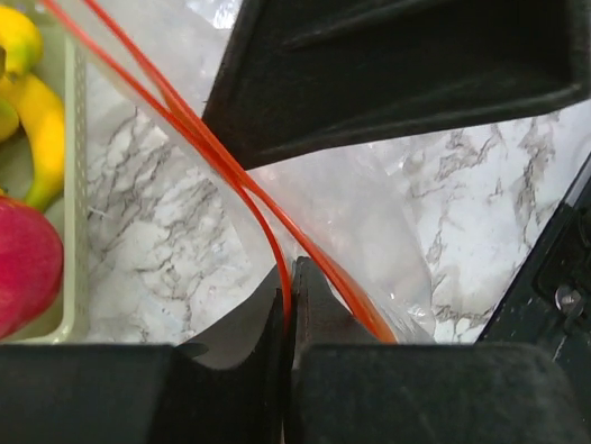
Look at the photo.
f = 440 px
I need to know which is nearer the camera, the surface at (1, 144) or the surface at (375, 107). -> Pretty sure it's the surface at (375, 107).
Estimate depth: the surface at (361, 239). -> It's 379 millimetres away.
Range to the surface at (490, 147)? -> Looks like 444 millimetres.
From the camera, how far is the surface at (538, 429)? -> Estimated at 29 millimetres.
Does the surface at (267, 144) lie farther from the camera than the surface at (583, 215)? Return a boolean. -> false
